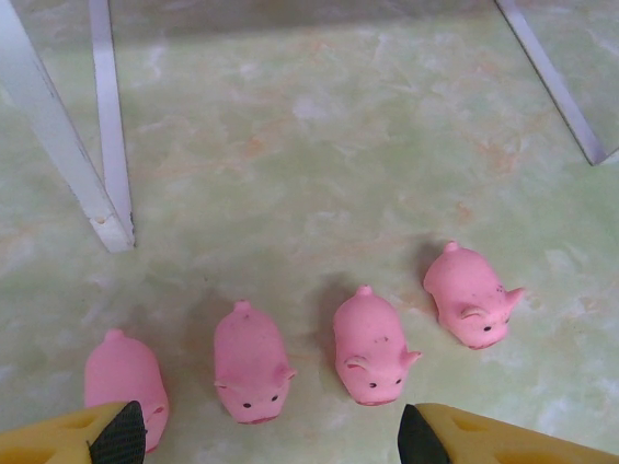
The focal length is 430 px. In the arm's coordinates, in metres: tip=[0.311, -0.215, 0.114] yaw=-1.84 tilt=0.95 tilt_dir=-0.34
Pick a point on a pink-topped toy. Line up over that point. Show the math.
Pink-topped toy: at (473, 303)
Spot straight below the gripper: (251, 427)
Gap right in the image: about 0.096 m
Gap up in the image: about 0.054 m
Image right, in the arm's axes = (cos(yaw), sin(yaw)) = (cos(-1.84), sin(-1.84)) = (-0.266, -0.964)
Image up, in the arm's axes = (-sin(yaw), cos(yaw)) = (0.964, -0.266)
Move = gap right * image right + gap up * image up = 0.096 * (-0.266, -0.964) + 0.054 * (0.964, -0.266) = (0.027, -0.107) m
New position = tip + move = (0.311, -0.215) + (0.027, -0.107) = (0.338, -0.322) m
Length of the move = sqrt(0.027^2 + (-0.107)^2) = 0.110 m
Already lined up (within 0.02 m)? 0.110 >= 0.02, so no
